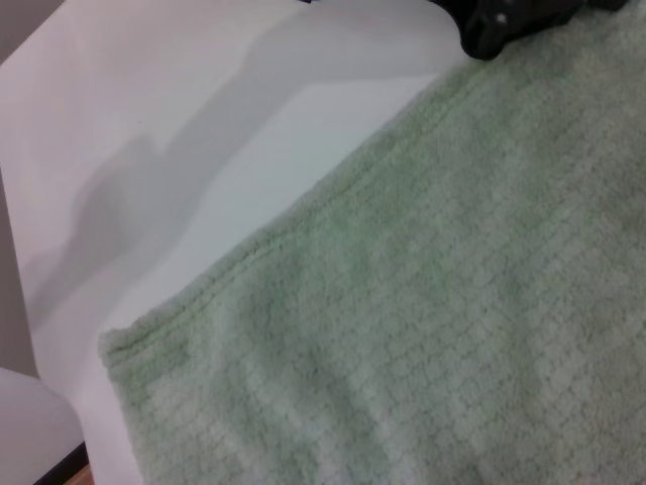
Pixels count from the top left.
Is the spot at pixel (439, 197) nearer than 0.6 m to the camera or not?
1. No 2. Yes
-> 2
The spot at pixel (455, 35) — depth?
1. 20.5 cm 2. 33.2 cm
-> 2
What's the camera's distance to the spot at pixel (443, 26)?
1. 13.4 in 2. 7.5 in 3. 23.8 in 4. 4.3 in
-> 1
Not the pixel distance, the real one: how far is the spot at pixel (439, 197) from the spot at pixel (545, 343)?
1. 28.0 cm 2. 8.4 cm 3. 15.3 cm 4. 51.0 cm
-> 2
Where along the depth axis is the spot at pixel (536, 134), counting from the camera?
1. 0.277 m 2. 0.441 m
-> 1
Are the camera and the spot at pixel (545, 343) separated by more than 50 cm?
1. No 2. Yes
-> 1
